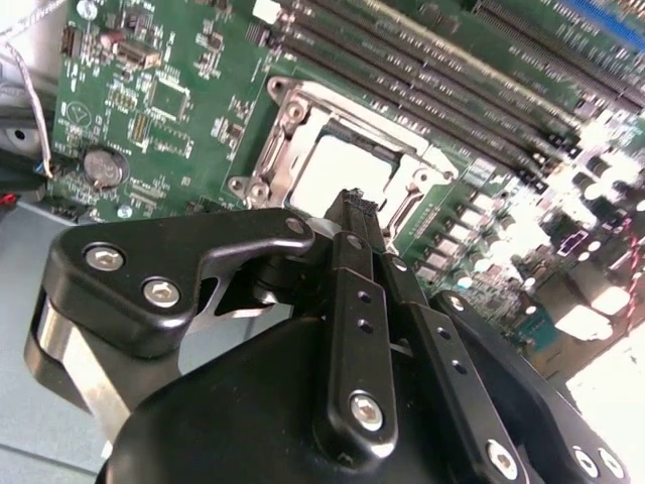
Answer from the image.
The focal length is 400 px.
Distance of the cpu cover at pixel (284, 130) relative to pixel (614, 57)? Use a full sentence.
Taking depth into account, pixel (614, 57) and the cpu cover at pixel (284, 130) are 15 cm apart.
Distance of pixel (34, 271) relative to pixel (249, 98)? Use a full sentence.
Taking depth into account, pixel (249, 98) and pixel (34, 271) are 14 cm apart.
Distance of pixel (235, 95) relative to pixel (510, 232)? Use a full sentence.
Taking depth into account, pixel (510, 232) and pixel (235, 95) are 16 cm apart.
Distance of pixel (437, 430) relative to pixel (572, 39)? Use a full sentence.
Taking depth into account, pixel (572, 39) and pixel (437, 430) are 17 cm apart.
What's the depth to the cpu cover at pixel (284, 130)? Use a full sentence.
The cpu cover at pixel (284, 130) is at a depth of 19 cm.
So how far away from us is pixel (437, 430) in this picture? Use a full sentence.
Relative to the camera, pixel (437, 430) sits at a depth of 7 cm.
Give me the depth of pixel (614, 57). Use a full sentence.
Pixel (614, 57) has a depth from the camera of 17 cm.
